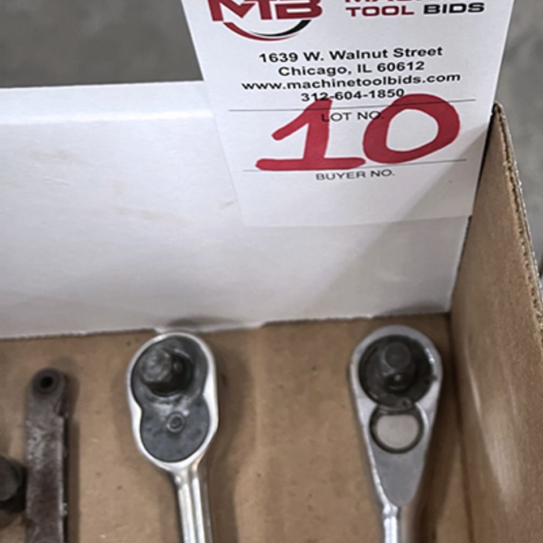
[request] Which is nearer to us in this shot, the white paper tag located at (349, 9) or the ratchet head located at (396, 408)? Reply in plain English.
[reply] Out of the white paper tag located at (349, 9) and the ratchet head located at (396, 408), closest to the camera is the white paper tag.
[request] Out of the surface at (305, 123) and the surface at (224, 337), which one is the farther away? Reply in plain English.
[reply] Given the surface at (305, 123) and the surface at (224, 337), the farther one from the lens is the surface at (224, 337).
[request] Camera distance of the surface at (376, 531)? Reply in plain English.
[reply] From the look of it, the surface at (376, 531) is 32.8 centimetres from the camera.
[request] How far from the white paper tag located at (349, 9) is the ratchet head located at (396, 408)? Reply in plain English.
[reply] The distance of the ratchet head located at (396, 408) from the white paper tag located at (349, 9) is about 13.5 centimetres.
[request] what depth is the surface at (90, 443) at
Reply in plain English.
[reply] Seen from the camera, the surface at (90, 443) lies at a depth of 33.8 centimetres.
